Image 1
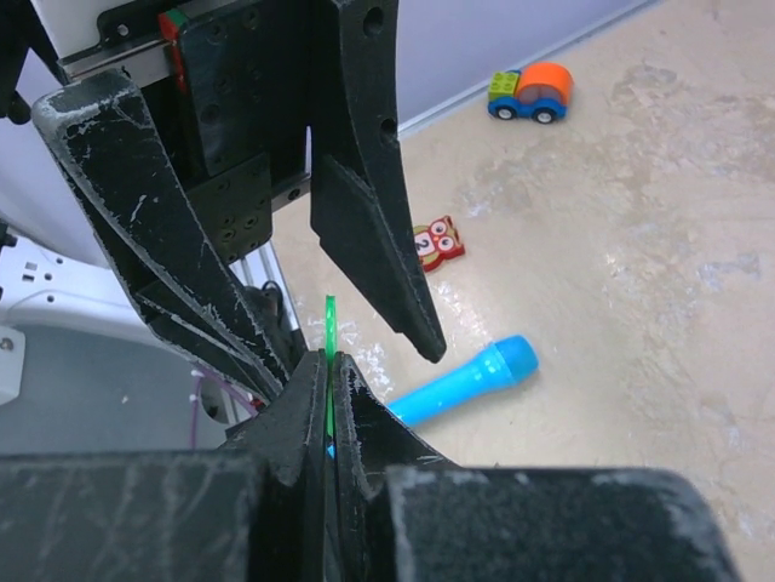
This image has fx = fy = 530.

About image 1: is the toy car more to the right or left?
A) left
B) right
B)
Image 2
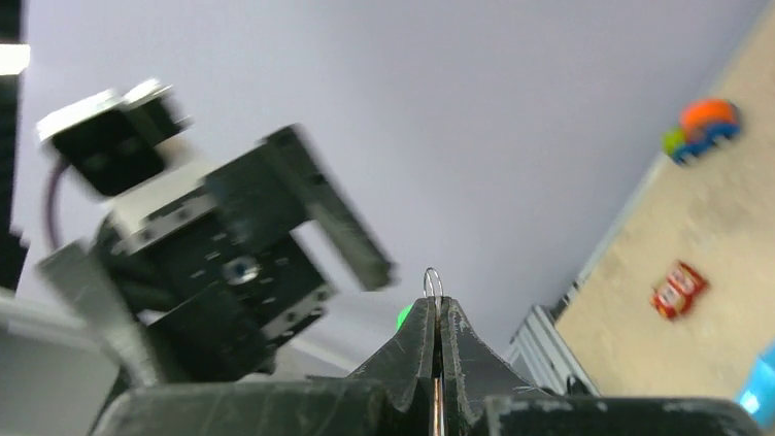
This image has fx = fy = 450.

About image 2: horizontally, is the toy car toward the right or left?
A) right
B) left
A)
